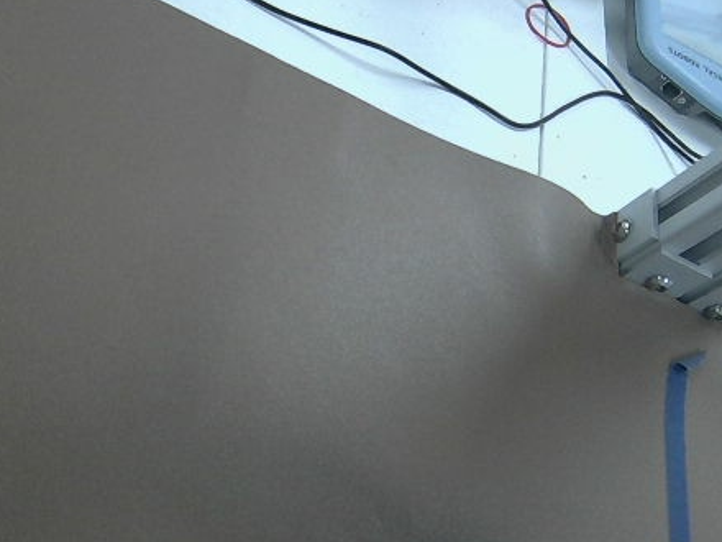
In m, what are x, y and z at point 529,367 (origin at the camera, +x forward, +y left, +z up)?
(0.281, -0.061, -0.035)

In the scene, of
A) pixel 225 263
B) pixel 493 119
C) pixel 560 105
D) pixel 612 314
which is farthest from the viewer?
pixel 560 105

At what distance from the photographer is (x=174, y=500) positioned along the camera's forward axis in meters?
0.20

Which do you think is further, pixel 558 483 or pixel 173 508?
pixel 558 483

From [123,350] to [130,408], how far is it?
0.67 inches

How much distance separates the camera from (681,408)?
1.010 feet

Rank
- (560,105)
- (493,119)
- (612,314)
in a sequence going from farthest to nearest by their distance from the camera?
1. (560,105)
2. (493,119)
3. (612,314)

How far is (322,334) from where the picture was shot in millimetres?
247

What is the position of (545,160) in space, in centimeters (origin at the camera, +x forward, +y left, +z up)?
(51.5, -12.3, 7.4)

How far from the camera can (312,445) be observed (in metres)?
0.23

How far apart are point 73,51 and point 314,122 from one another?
0.289ft

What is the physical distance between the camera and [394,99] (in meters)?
0.47

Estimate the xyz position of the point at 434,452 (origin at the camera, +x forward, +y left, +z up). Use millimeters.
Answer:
(246, -23, -58)

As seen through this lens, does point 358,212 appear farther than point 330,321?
Yes

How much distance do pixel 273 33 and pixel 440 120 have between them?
0.12 metres

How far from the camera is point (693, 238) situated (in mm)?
298

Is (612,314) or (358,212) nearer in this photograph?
(358,212)

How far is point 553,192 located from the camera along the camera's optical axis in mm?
327

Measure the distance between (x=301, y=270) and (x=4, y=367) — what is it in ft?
0.32

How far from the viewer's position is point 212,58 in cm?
27.9

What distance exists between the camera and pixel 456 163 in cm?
31.2

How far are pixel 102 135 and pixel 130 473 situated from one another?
0.11 meters

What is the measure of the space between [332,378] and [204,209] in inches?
2.72
